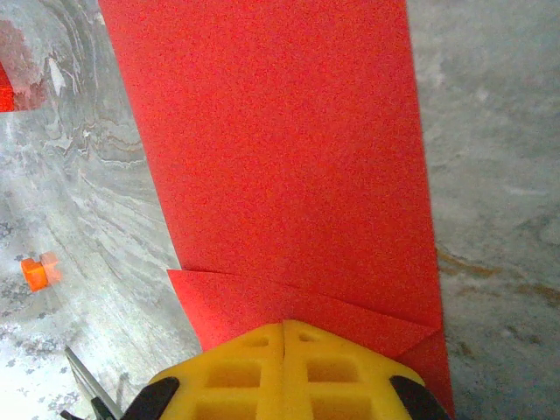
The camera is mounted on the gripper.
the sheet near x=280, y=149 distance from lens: 76 mm
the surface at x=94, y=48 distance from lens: 131 mm
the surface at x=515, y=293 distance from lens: 50 mm
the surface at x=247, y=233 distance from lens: 95 mm
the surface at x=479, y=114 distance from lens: 46 mm
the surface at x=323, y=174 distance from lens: 69 mm
